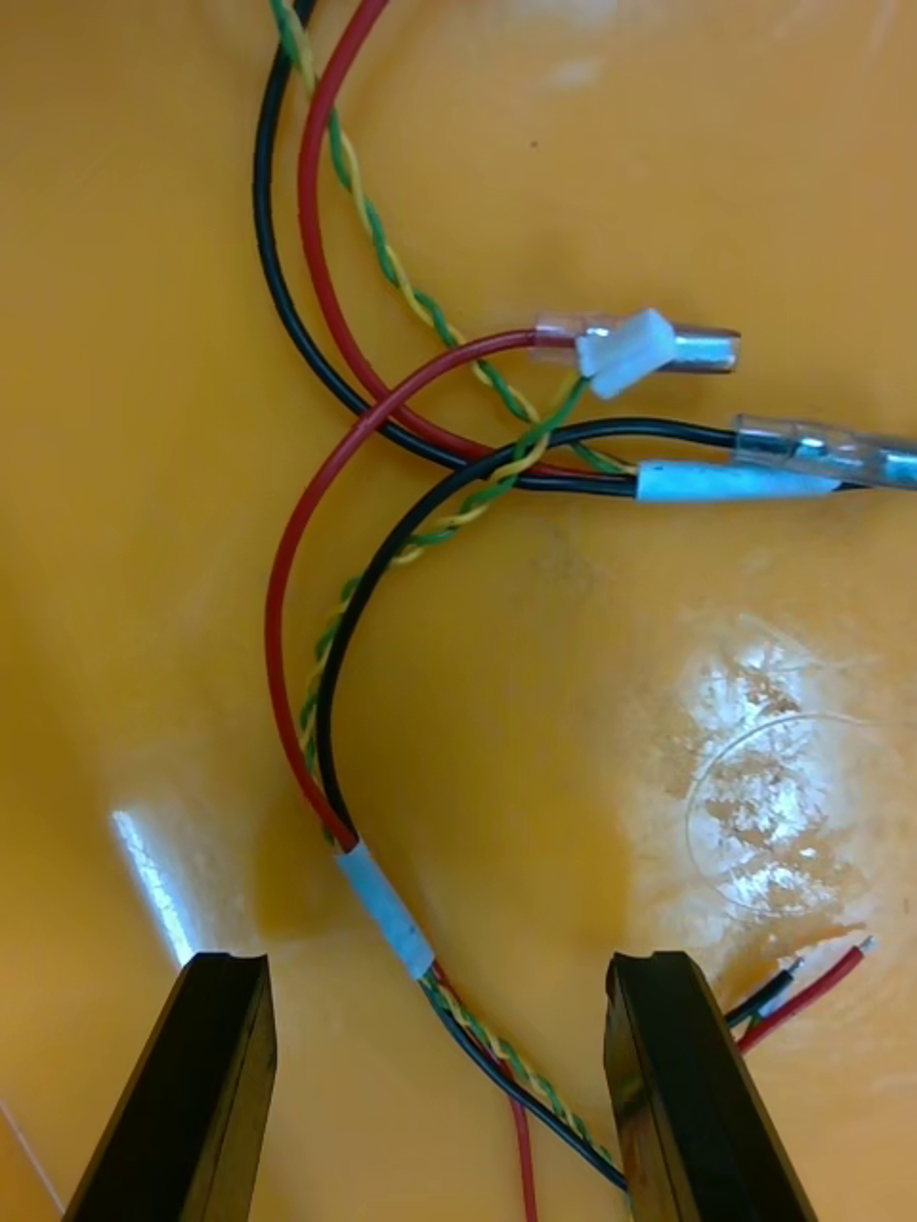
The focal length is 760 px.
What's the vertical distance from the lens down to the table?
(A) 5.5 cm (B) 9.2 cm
(B)
